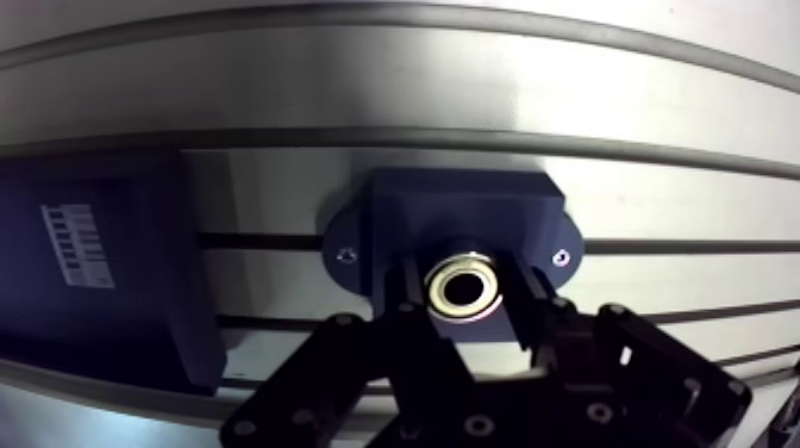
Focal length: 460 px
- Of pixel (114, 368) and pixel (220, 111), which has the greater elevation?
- Pixel (114, 368)
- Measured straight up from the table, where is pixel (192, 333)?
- 28 millimetres
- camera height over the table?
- 177 millimetres
